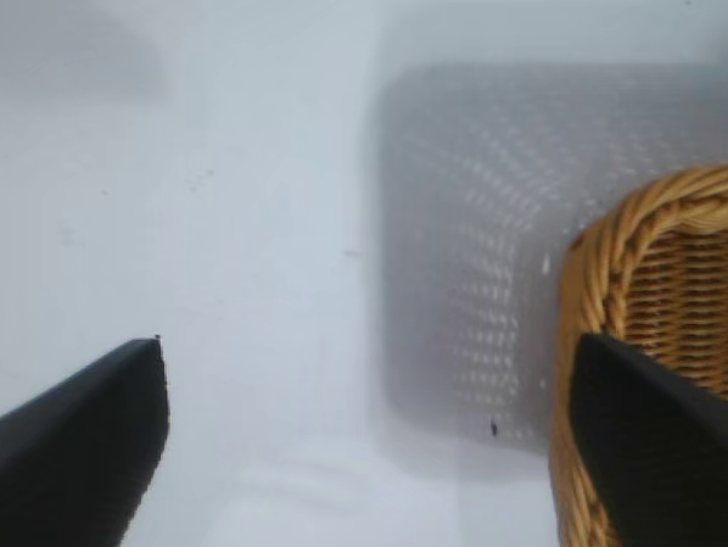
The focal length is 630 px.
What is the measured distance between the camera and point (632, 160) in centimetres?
27.9

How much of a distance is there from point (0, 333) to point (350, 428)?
0.166m

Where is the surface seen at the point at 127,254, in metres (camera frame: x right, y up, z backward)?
(-0.105, 0.009, -0.278)

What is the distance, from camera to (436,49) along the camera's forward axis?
26.1 cm

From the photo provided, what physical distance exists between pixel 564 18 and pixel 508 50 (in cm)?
2.7

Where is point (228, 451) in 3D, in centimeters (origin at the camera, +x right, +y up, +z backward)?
(-6.6, -8.7, -30.8)

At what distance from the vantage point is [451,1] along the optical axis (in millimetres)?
255

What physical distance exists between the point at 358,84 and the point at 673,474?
8.33 inches

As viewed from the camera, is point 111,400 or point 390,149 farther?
point 390,149

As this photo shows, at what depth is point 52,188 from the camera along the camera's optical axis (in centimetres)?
26.8

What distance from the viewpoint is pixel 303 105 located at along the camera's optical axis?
264 mm

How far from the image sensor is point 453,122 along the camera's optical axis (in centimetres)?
27.0

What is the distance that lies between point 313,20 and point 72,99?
0.345ft

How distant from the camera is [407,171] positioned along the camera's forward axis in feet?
0.902

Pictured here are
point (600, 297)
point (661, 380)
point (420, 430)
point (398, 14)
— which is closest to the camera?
point (661, 380)

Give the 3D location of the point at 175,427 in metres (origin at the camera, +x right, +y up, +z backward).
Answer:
(-0.090, -0.073, -0.303)

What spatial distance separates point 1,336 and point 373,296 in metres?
0.168

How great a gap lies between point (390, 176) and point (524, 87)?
70 millimetres

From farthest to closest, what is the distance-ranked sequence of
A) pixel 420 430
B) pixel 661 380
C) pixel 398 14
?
pixel 420 430 → pixel 398 14 → pixel 661 380

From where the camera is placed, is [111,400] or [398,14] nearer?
[111,400]

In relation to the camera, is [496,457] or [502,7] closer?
[502,7]

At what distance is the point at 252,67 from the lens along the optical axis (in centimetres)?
25.9

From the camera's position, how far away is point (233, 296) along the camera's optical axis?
28.6 cm
